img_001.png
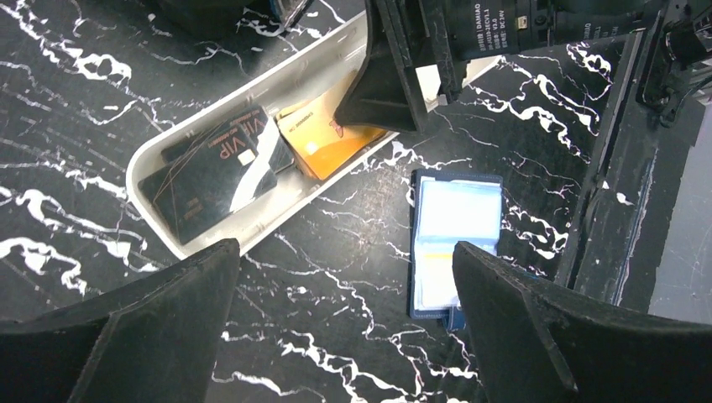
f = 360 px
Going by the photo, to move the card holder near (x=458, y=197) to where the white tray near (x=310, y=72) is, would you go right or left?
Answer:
left
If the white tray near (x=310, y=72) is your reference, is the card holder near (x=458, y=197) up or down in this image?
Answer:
down
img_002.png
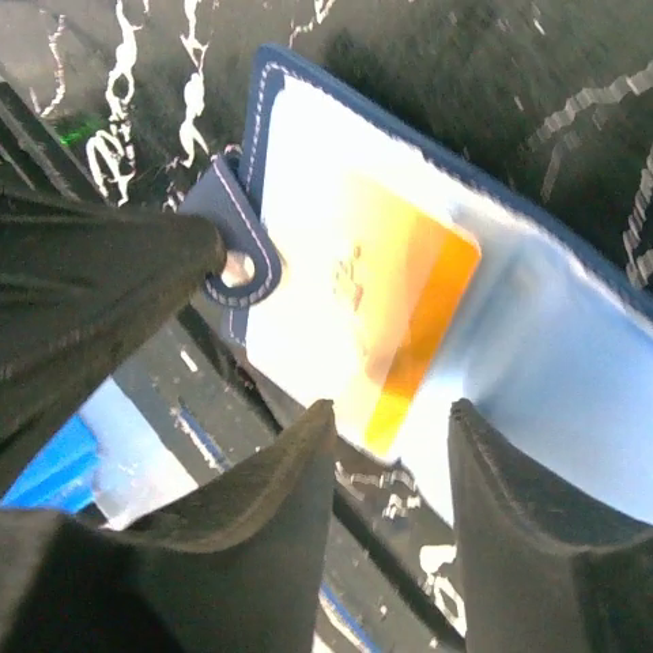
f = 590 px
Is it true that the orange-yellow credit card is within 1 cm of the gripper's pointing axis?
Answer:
no
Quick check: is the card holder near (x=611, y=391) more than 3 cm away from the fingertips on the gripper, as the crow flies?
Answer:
yes
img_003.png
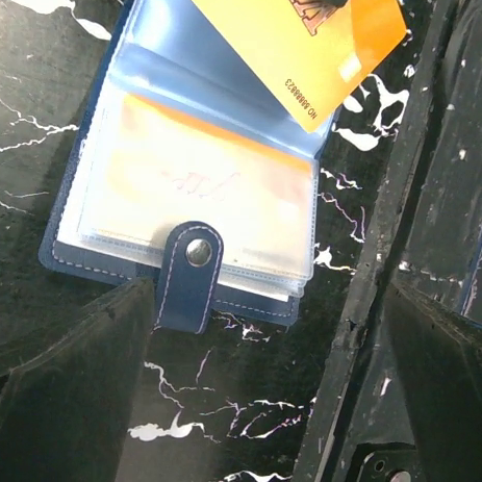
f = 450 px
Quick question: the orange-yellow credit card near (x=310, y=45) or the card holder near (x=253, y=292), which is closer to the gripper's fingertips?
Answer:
card holder
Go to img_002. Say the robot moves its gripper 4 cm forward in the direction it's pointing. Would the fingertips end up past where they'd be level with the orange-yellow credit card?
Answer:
yes
